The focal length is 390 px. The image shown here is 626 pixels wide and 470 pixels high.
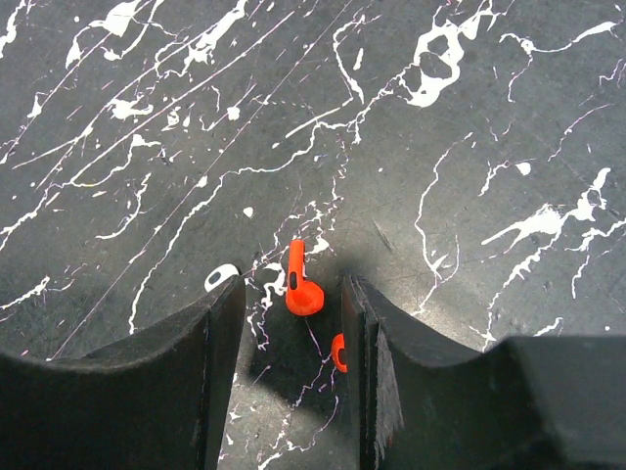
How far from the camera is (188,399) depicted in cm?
7.8

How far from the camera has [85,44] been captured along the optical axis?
0.637 feet

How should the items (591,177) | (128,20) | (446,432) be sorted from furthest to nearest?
(128,20), (591,177), (446,432)

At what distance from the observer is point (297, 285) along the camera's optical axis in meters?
0.169

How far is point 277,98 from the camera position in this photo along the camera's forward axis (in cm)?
18.3

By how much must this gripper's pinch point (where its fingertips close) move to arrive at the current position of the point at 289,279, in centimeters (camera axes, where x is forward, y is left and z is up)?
(2.1, 0.3, -0.1)

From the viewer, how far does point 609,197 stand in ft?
0.547

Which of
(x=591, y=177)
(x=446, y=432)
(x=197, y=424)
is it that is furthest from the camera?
(x=591, y=177)

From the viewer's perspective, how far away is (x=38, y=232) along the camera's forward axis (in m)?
0.186

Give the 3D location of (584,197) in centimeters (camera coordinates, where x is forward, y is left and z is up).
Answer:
(16.8, -11.9, 1.8)

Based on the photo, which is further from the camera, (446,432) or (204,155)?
(204,155)

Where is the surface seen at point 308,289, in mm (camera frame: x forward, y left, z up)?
(165, 2, -22)

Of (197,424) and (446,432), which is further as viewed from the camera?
(197,424)

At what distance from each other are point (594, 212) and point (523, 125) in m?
0.049

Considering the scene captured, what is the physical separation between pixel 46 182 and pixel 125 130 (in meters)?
0.047

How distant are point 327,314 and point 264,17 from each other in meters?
0.147

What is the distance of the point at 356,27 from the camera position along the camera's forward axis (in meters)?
0.184

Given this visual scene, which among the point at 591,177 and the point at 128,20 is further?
the point at 128,20

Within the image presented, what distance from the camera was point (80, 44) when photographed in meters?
0.194

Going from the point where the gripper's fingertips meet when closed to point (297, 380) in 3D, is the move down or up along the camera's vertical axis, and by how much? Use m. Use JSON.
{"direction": "down", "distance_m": 0.046}

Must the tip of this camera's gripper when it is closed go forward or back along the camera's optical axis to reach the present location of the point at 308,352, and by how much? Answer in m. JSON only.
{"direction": "forward", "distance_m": 0.021}

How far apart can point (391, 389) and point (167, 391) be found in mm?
41

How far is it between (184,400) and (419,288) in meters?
0.119

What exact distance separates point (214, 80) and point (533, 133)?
0.151 metres

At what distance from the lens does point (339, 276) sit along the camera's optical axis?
0.566 feet

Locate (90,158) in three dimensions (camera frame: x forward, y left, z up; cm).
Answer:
(18.8, 11.0, 4.0)

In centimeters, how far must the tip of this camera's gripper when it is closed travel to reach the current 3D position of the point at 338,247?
3.4
